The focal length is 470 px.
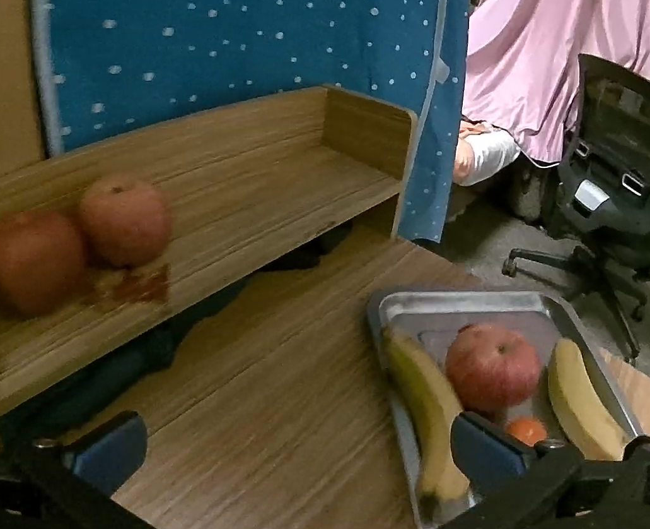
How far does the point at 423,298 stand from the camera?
40.8 cm

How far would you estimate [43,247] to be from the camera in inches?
9.49

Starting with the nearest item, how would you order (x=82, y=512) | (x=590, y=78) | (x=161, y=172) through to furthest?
(x=82, y=512) < (x=161, y=172) < (x=590, y=78)

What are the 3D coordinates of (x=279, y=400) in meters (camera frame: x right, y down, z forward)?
(-0.031, 0.093, 0.315)

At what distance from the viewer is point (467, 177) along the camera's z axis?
5.200 feet

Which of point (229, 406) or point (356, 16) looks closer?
point (229, 406)

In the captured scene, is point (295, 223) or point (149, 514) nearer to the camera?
point (149, 514)

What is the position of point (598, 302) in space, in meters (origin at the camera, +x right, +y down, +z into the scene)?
(1.116, 0.131, 1.688)

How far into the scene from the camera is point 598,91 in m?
1.26

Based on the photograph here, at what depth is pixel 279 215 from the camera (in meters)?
0.38

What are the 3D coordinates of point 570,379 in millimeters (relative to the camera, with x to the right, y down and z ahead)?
(188, 83, 317)

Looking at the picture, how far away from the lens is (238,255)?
33.3 cm

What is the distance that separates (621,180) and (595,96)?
0.29m

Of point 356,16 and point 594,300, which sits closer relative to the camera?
point 356,16

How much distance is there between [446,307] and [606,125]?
127.7cm

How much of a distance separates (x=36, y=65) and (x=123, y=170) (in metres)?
0.11

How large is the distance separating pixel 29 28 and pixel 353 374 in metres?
0.34

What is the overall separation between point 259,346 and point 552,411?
23.7 cm

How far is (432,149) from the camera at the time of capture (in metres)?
0.60

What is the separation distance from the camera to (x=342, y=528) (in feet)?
0.79

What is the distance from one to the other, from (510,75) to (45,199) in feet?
7.20

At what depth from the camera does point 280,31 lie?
1.352 ft

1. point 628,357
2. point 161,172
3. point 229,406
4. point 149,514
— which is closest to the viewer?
point 149,514
